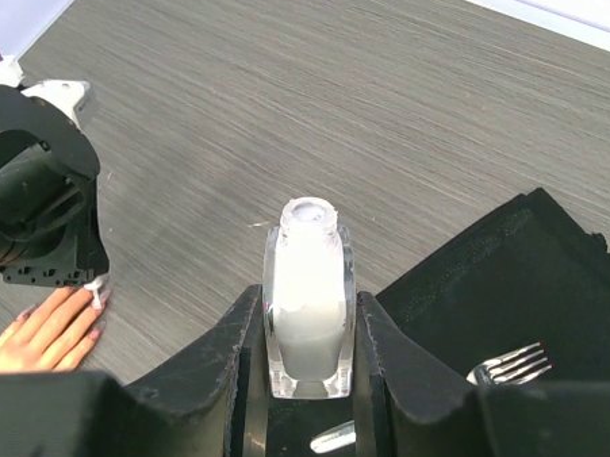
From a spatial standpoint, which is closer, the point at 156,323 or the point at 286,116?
the point at 156,323

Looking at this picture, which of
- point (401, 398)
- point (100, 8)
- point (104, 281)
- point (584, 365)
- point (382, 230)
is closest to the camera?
point (401, 398)

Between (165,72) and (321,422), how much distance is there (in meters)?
0.431

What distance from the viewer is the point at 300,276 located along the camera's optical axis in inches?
4.61

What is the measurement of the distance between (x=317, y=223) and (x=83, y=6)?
721 mm

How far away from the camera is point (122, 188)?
573mm

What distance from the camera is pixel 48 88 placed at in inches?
15.20

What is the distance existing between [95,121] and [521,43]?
0.474 metres

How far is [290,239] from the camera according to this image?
11.9 centimetres

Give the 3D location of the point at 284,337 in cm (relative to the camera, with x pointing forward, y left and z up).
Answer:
(11.8, 0.4, -2.4)

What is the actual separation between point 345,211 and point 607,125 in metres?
0.252

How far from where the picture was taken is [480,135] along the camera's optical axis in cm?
49.7

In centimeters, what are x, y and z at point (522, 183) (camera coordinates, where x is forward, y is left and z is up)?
(46.9, -19.6, 4.1)

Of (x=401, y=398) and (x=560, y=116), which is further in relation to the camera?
(x=560, y=116)

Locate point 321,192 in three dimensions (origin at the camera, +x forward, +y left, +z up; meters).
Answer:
(0.514, -0.016, 0.034)

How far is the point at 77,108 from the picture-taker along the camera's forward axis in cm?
38.8

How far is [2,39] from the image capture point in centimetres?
73.2

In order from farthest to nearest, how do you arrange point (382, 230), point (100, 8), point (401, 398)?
point (100, 8)
point (382, 230)
point (401, 398)

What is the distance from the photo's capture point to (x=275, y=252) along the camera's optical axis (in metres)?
0.122

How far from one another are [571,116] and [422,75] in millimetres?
149

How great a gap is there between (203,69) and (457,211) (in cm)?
33.4

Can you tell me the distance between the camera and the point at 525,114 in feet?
1.622

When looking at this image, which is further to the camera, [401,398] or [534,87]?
[534,87]
